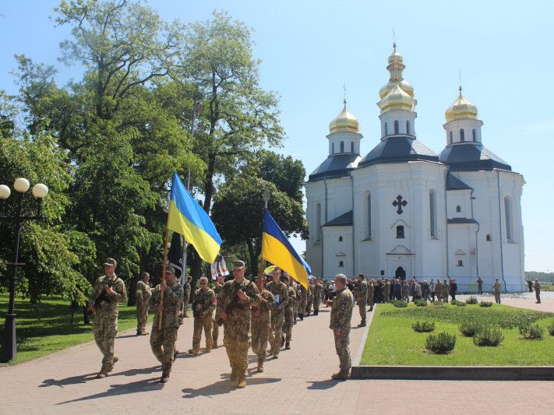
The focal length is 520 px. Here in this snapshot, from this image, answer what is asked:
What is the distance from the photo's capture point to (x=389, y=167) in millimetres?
50536

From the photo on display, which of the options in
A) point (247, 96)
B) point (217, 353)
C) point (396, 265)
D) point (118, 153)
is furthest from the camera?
point (396, 265)

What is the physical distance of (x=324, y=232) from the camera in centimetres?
5676

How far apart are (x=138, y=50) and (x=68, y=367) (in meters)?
20.8

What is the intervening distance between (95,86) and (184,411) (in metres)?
23.2

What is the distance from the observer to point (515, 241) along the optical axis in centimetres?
5352

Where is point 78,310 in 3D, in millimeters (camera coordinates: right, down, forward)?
(-10709, 5547, 28314)

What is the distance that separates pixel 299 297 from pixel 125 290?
10.9 meters

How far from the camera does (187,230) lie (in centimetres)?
990

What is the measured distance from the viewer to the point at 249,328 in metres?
9.13

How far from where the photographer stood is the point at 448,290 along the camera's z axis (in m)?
37.3

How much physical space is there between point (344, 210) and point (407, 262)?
13.0 m

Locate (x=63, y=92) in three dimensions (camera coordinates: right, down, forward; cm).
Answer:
(-1049, -567, 2583)

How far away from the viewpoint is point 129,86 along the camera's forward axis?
27906 millimetres

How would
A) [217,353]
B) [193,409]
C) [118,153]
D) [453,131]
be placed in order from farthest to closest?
1. [453,131]
2. [118,153]
3. [217,353]
4. [193,409]

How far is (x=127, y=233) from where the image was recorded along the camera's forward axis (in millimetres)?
19191

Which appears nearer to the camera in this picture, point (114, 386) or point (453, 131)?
point (114, 386)

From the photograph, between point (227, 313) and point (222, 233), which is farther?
point (222, 233)

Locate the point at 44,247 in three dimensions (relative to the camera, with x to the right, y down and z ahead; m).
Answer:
(-6.02, 1.05, 13.60)

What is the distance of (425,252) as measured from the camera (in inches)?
1910

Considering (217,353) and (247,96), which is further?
(247,96)

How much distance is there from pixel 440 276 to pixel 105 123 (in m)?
36.0

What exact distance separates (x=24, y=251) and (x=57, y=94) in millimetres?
14119
